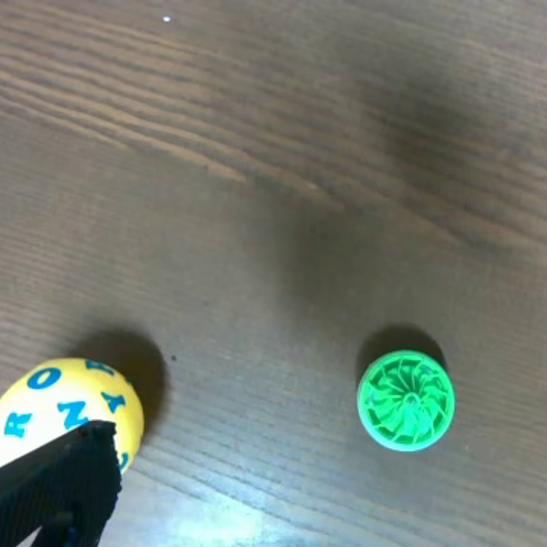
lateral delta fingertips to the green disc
Around 3.2cm to the right.
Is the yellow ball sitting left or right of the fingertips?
Left, that's it.
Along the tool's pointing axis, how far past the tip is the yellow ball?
Roughly 10.3cm ahead of the tips.
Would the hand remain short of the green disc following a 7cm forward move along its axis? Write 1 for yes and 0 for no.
1
